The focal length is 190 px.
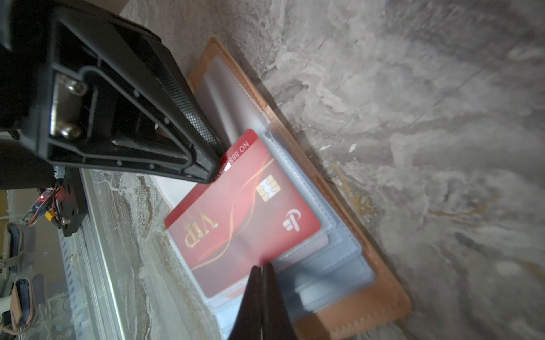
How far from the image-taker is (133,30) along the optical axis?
0.101 meters

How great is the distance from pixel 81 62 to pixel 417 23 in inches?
5.22

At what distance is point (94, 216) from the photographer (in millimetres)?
236

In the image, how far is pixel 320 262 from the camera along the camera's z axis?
82 mm

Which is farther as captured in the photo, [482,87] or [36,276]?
[36,276]

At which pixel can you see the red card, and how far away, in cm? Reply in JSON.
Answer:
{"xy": [245, 211], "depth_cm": 9.6}

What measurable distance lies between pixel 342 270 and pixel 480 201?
0.170 ft

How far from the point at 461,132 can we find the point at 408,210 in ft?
0.101

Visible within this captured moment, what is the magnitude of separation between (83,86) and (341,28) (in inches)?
4.59

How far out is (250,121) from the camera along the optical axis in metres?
0.107

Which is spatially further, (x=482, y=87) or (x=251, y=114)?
(x=251, y=114)

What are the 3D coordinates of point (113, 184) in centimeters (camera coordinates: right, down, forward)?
(-16.2, 1.8, 21.0)

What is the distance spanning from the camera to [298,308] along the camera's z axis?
0.086 metres

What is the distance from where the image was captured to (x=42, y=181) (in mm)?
259

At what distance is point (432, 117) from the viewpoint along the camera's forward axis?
0.231ft

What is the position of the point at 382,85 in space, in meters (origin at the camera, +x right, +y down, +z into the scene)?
(0.051, -0.032, 0.079)

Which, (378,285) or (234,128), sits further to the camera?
(234,128)

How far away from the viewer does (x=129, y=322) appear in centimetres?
18.7

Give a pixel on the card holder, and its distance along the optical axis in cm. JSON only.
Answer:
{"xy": [369, 311], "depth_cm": 7.6}
